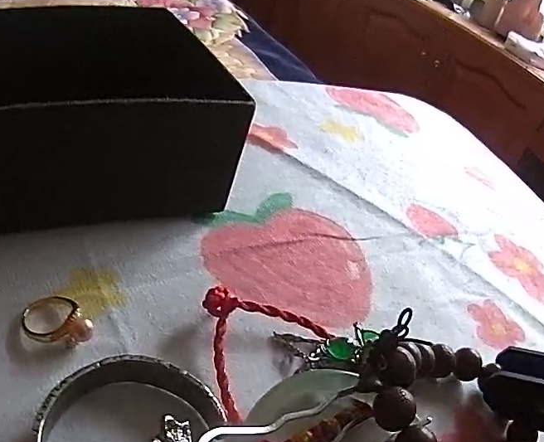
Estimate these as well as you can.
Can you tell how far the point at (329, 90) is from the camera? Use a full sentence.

The distance between the lens and the point at (329, 90) is 389 mm.

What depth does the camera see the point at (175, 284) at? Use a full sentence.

From the lens, the point at (175, 284) is about 184 mm away.

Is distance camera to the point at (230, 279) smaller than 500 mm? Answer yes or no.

Yes

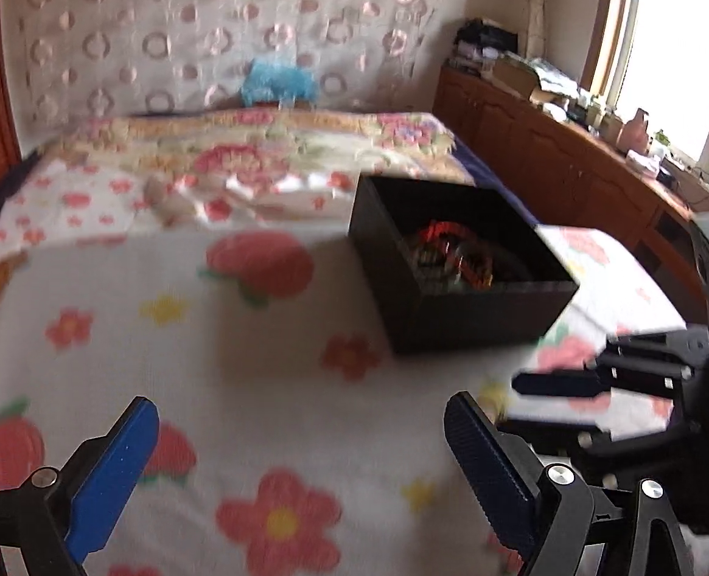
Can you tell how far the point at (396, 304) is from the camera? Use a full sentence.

The distance between the lens and the point at (396, 304) is 211 mm.

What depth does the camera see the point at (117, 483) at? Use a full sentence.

From the lens, the point at (117, 483) is about 69 mm away.

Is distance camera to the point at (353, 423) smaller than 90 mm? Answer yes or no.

No

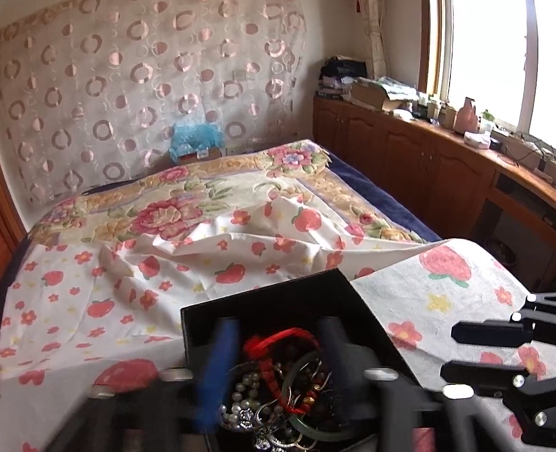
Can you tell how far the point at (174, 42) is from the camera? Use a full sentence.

The distance between the lens and the point at (174, 42) is 1335 mm.

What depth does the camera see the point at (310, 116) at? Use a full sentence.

From the lens, the point at (310, 116) is about 2040 mm away.

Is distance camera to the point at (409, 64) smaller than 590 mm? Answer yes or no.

No

